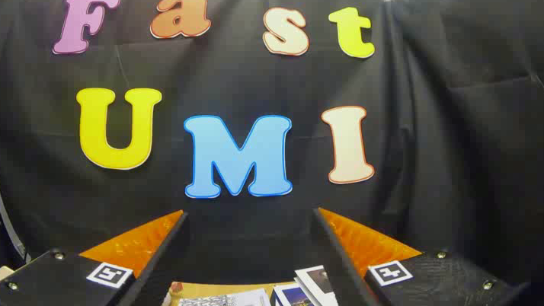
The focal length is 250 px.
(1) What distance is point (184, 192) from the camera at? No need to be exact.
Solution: 83 centimetres.
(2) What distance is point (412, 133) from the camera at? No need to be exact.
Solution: 98 centimetres.
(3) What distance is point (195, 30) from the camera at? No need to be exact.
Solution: 85 centimetres.
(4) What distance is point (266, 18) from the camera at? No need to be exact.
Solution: 91 centimetres.
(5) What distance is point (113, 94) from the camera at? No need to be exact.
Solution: 77 centimetres.
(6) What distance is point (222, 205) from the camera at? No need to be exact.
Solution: 85 centimetres.
